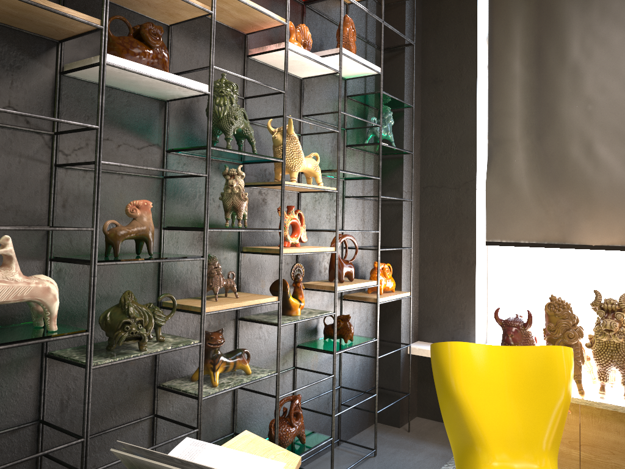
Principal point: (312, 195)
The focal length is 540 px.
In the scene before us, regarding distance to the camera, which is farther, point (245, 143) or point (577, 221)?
point (577, 221)

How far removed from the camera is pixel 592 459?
285 centimetres

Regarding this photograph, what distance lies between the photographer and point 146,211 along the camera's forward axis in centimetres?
207

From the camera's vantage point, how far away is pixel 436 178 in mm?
4076

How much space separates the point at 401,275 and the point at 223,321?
1640 mm

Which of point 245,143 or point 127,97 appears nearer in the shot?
point 127,97

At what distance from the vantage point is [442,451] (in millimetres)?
3434

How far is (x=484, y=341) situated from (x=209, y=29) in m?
2.96

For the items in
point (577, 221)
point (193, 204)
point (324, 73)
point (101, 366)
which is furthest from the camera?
point (577, 221)

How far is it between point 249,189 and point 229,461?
4.50 feet

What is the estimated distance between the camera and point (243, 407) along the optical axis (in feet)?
9.01

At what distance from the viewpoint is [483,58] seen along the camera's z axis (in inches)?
160

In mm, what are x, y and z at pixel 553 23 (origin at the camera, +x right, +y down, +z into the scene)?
(1627, -1161, 3648)

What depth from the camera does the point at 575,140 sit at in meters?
3.52

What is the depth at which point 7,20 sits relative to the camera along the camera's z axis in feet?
5.80

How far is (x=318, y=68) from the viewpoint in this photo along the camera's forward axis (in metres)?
2.99

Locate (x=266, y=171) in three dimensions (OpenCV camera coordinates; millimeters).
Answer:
(-249, -130, 2920)

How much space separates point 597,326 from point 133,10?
2751mm

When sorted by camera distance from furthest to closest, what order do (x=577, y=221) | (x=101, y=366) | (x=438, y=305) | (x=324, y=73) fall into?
(x=438, y=305)
(x=577, y=221)
(x=324, y=73)
(x=101, y=366)

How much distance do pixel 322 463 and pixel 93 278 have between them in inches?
83.6

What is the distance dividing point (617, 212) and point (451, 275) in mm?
1174

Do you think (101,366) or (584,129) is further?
(584,129)

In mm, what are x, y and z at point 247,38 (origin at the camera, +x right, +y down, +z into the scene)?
(-337, -814, 2797)
